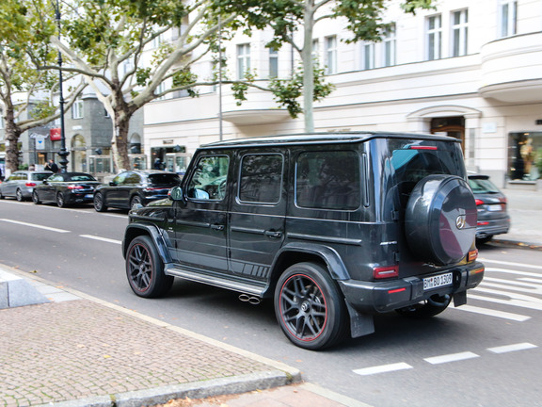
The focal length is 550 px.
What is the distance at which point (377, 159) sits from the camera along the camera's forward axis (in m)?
4.73

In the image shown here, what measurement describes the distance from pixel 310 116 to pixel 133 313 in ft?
41.6

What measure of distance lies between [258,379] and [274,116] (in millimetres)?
23599

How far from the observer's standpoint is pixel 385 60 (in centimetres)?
2337

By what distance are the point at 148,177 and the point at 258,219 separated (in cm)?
1317

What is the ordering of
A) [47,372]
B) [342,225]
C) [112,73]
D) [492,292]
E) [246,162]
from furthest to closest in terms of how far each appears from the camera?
[112,73] → [492,292] → [246,162] → [342,225] → [47,372]

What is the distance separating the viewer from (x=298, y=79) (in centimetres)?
2166

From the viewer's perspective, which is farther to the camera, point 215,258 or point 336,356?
point 215,258

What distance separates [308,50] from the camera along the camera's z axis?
55.5 ft

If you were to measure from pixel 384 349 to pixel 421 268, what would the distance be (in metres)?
0.84

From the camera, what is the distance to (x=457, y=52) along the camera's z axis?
21084 millimetres

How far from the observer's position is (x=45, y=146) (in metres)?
51.3

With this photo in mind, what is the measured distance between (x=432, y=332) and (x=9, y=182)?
85.2 ft

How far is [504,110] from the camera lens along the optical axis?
19.6 meters

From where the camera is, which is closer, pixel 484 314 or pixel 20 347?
pixel 20 347

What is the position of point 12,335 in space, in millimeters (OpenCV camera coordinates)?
(-2352, 1204, 5059)

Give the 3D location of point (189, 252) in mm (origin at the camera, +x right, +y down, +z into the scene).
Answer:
(-946, 575, 6440)

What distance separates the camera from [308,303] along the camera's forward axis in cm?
506

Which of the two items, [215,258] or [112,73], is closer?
[215,258]

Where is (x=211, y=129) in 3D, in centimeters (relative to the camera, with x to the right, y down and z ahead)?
(-335, -414, 3100)

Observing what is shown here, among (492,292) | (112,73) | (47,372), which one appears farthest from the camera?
(112,73)

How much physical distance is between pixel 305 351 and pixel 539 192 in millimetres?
16462

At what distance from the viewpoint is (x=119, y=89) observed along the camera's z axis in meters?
24.1
